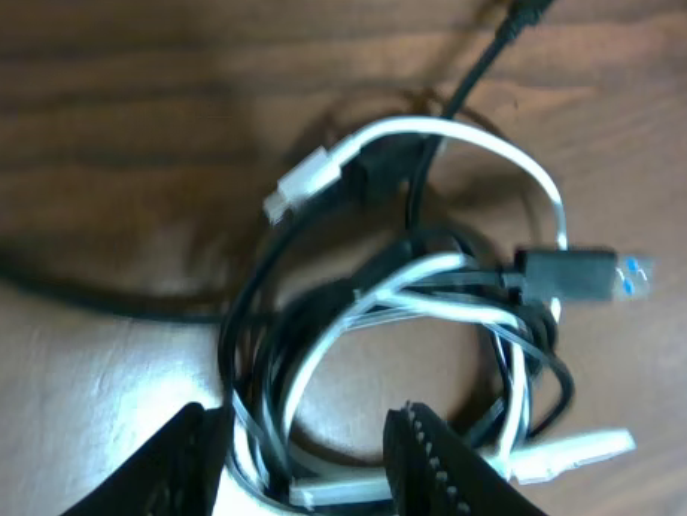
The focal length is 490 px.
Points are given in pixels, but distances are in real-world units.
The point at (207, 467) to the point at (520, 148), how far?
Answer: Roughly 5.4in
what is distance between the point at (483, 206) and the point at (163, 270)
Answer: Roughly 4.1in
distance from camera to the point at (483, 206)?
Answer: Roughly 6.4in
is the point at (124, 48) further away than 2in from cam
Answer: Yes
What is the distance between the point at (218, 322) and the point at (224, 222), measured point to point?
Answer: Roughly 1.1in
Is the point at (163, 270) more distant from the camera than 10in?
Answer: No
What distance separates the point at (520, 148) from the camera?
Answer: Roughly 6.5in
